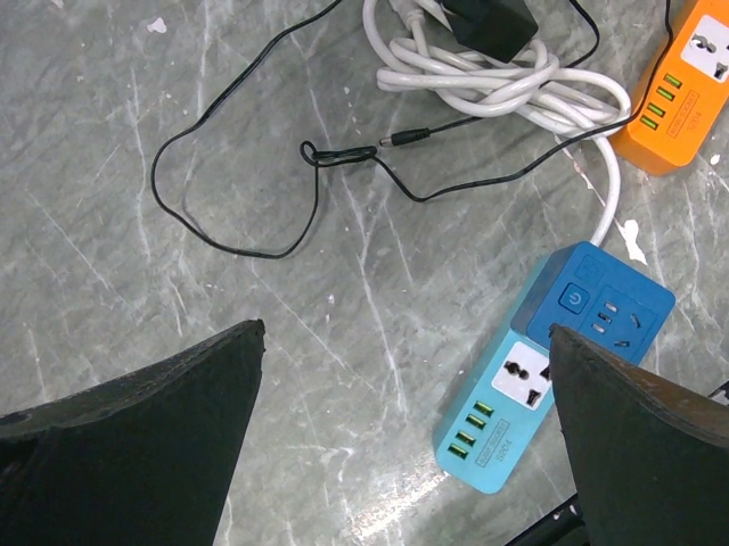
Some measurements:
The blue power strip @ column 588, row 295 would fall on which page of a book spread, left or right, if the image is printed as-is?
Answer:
right
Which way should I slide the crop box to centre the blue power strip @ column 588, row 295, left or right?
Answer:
right
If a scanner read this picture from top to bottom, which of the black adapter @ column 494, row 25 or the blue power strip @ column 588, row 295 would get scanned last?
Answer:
the blue power strip
